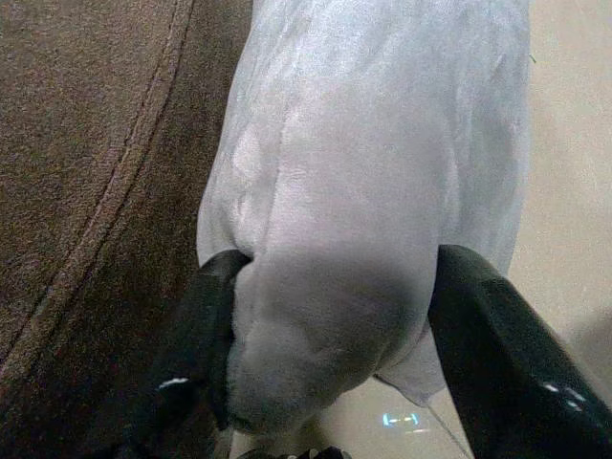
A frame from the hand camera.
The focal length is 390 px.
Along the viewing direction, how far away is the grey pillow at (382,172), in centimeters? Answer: Estimated at 7.7 centimeters.
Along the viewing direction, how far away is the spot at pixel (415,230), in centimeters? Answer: Estimated at 7.8 centimeters.
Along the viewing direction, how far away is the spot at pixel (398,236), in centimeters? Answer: Estimated at 7.5 centimeters.
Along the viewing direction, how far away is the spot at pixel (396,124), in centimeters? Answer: Estimated at 8.1 centimeters.
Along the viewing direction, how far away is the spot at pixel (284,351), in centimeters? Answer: Estimated at 7.2 centimeters.
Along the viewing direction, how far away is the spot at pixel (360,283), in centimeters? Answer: Estimated at 7.3 centimeters.
